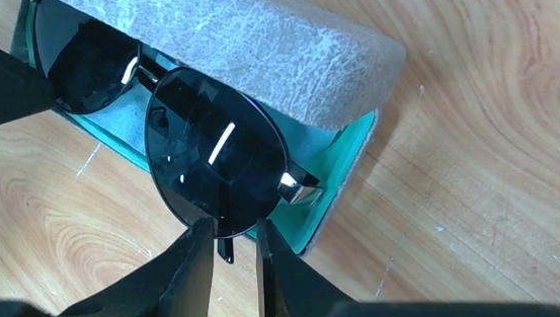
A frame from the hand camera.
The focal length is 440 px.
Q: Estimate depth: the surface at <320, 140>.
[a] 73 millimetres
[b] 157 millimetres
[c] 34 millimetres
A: b
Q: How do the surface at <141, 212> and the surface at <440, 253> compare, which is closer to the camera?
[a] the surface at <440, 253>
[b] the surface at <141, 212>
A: a
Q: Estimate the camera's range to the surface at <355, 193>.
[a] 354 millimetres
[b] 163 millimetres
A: b
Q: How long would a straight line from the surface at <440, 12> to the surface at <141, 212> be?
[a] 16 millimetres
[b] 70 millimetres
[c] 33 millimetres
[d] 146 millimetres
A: d
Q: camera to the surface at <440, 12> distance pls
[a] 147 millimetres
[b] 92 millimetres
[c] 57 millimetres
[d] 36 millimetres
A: a
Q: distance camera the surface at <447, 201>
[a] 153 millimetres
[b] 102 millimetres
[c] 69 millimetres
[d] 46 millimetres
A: a
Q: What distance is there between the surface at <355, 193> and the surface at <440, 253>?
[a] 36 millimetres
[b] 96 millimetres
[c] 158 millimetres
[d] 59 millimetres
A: a
